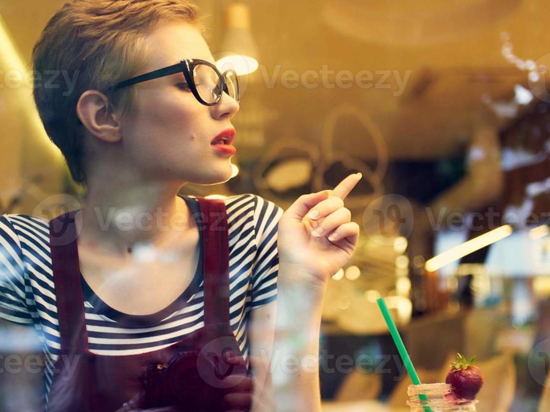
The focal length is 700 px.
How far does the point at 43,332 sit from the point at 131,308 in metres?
0.13

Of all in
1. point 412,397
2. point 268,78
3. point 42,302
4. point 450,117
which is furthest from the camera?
point 450,117

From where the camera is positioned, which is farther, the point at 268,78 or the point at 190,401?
the point at 268,78

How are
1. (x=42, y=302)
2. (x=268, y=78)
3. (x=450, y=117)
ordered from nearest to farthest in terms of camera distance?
(x=42, y=302) < (x=268, y=78) < (x=450, y=117)

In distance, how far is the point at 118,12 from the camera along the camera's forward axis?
3.52ft

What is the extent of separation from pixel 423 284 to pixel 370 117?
2.25 m

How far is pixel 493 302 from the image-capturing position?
15.3ft

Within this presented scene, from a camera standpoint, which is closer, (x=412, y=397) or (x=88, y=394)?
(x=412, y=397)

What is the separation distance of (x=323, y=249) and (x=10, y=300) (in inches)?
18.5

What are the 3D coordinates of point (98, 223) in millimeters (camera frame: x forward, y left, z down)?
(1084, 274, 28)

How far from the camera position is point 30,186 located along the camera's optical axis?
1262 mm

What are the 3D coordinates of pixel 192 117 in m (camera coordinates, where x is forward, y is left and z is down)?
(1.05, 0.12, -0.13)

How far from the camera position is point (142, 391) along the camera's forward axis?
3.33 ft

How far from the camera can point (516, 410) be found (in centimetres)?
261

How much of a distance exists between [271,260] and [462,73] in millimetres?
3398

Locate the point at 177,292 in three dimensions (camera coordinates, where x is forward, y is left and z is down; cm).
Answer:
(104, 15, 13)

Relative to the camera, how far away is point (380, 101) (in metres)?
4.42

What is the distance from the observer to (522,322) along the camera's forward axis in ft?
14.0

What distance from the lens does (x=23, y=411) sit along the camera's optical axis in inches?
40.3

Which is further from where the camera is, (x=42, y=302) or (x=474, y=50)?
(x=474, y=50)

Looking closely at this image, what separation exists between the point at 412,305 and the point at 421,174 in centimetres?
127

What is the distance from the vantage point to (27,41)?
1.20 meters

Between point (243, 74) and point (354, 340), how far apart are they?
2570 millimetres
